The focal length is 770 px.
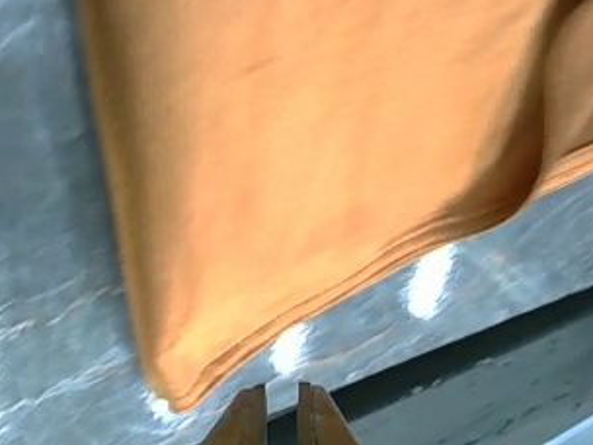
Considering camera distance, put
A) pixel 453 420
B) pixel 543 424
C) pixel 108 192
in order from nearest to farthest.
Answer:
1. pixel 108 192
2. pixel 453 420
3. pixel 543 424

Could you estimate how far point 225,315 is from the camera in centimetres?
19.1

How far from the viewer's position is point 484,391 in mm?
343

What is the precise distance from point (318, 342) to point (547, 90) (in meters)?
0.10

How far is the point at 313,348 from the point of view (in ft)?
0.76

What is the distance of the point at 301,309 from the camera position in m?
0.21

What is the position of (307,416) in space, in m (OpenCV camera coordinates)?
(0.002, 0.032, 0.124)

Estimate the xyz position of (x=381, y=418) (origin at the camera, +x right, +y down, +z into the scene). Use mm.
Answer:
(33, 77, 294)

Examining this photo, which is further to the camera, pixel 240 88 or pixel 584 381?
pixel 584 381

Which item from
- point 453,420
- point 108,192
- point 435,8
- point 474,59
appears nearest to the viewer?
point 108,192

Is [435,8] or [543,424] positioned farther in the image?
[543,424]

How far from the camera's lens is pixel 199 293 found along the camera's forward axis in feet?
0.59

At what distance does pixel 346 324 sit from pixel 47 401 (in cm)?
9.8

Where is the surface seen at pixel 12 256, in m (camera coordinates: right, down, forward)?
(-0.054, 0.007, 0.146)

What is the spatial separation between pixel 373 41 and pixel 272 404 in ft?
0.39

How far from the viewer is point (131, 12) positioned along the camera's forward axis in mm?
133

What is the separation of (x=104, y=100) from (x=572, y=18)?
13.8 cm

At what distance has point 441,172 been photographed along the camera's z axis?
0.721ft

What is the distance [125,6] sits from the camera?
0.13m

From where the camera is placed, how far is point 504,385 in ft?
1.16

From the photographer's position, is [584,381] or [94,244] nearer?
[94,244]

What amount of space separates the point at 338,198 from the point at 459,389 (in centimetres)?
16.0

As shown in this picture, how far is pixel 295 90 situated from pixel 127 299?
0.194ft
